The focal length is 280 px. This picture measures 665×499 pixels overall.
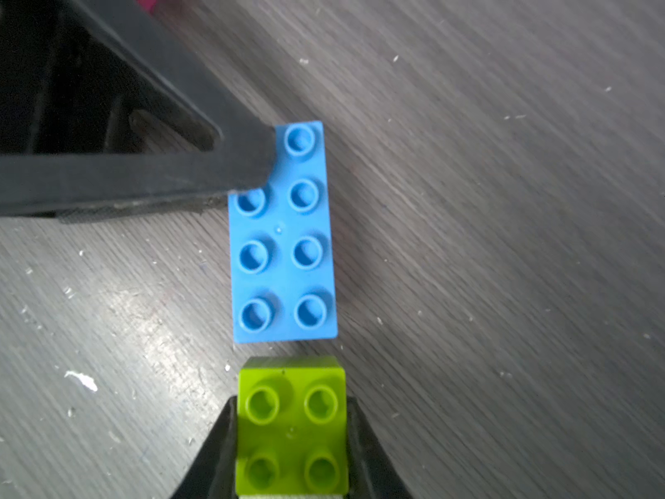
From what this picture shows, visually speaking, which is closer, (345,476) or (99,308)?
(345,476)

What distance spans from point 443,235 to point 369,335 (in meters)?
0.051

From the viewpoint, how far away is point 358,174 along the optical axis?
0.126 metres

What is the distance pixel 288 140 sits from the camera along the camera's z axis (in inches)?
3.51

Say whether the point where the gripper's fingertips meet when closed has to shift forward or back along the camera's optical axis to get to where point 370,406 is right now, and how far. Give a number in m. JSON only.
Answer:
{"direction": "forward", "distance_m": 0.023}

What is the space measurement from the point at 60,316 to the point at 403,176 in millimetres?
165

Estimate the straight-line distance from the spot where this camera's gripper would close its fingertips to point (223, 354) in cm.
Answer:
4.4

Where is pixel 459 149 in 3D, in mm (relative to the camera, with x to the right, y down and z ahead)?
(55, -41, 130)

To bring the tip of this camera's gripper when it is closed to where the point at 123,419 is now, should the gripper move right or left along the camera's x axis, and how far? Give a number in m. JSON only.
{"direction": "left", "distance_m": 0.080}

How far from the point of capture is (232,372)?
11.5 cm

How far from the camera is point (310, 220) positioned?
89 mm

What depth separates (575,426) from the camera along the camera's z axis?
12.2 centimetres

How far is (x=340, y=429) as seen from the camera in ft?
0.263

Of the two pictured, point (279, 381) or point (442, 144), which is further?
point (442, 144)

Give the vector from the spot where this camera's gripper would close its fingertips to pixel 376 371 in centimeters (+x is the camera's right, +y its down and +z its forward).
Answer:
(2.8, -0.4, 2.5)

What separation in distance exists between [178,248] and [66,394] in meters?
0.077

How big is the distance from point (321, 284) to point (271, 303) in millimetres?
17

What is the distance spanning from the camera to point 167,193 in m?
0.068

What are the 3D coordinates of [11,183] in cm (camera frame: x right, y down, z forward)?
(-6.7, -1.3, 5.1)

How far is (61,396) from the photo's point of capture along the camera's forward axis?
4.32 inches

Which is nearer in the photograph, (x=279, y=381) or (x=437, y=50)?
(x=279, y=381)

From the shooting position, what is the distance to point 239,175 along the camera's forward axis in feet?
0.248

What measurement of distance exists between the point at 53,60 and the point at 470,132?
14.9 cm

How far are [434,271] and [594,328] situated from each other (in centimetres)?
6.6

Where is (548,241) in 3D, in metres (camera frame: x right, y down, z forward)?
(0.089, -0.003, 0.128)
